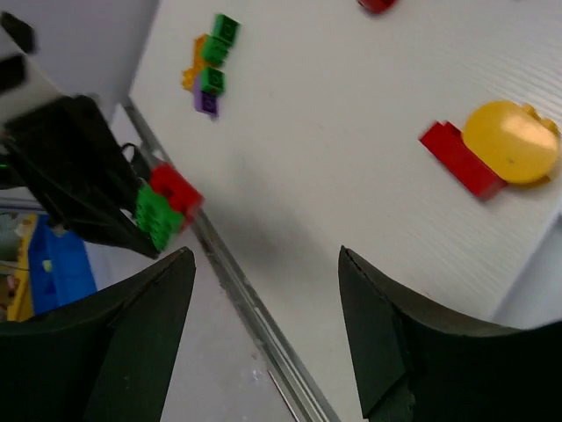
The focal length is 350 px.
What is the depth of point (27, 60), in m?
0.23
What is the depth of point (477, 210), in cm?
25.7
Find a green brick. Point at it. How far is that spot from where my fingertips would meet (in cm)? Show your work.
Where the fingertips would meet: pixel (266, 254), depth ≈ 14.9 cm
Green brick: pixel (225, 30), depth ≈ 47.1 cm
Ahead = object depth - fingertip depth = 47.1 - 14.9 = 32.2 cm
Right of the fingertips ≈ -7.1 cm
Down from the fingertips ≈ -27.3 cm
Straight-line distance = √(ahead² + right² + down²) = √(32.2² + (-7.1)² + (-27.3)²) = 42.8 cm
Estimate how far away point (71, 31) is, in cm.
68.9
